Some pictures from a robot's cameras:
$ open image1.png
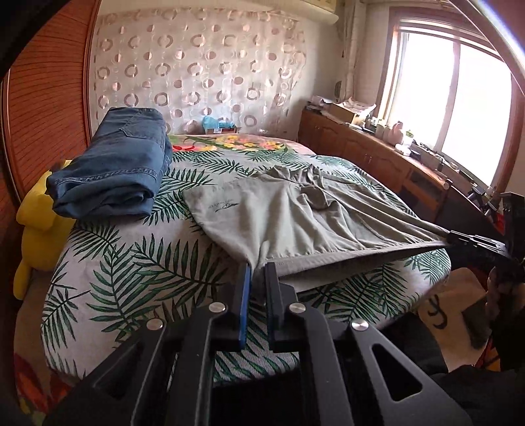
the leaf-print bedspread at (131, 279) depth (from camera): 7.1 inches
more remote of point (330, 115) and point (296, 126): point (296, 126)
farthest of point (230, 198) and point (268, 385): point (230, 198)
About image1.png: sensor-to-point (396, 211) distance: 13.1 inches
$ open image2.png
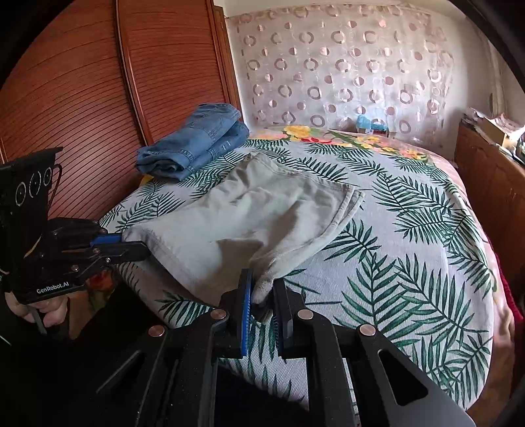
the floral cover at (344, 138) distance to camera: 46.9 inches
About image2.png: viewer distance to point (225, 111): 19.3 inches
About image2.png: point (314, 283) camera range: 7.9 inches
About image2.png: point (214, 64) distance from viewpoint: 39.9 inches
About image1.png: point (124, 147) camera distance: 9.4 inches
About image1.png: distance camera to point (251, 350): 5.9 inches
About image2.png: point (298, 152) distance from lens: 17.6 inches
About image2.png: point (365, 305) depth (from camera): 6.6 inches
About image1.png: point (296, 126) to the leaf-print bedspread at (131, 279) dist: 96.8 inches
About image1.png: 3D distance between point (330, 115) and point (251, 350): 86.2 inches
